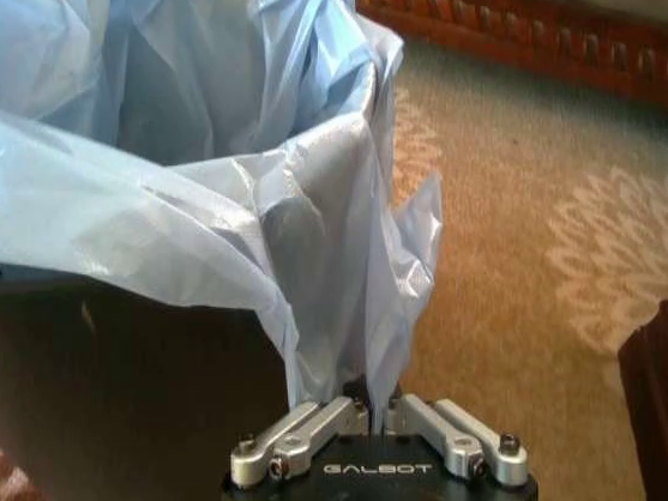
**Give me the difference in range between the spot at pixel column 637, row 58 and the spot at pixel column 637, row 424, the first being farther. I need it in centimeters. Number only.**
19.2

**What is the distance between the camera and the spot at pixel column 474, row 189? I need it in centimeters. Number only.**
56.8

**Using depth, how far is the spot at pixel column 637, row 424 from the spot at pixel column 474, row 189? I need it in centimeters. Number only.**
29.2

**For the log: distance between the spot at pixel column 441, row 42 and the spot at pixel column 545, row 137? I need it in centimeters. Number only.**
21.9

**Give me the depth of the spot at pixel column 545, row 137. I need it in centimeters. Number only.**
66.0

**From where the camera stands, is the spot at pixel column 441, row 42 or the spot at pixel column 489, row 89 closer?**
spot at pixel column 441, row 42

